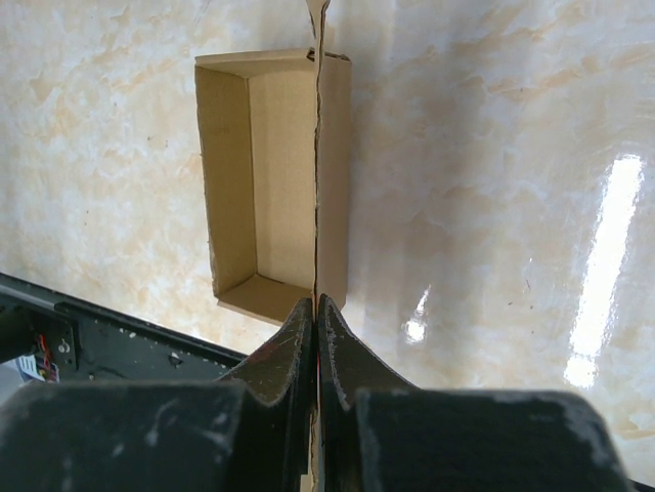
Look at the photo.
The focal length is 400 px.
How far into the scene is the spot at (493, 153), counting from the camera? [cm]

It's about 26.0 cm away.

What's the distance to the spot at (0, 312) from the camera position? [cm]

About 53.3 cm.

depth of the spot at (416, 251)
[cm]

29.6 cm, roughly.

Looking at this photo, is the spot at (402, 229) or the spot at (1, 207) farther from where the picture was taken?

The spot at (1, 207), by depth.

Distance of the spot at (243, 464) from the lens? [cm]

Estimated at 3.0 cm.

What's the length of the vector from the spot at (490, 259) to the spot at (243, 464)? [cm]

Close to 27.1 cm.

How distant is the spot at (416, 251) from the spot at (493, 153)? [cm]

My estimate is 8.5 cm.

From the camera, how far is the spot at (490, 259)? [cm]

About 27.4 cm from the camera.

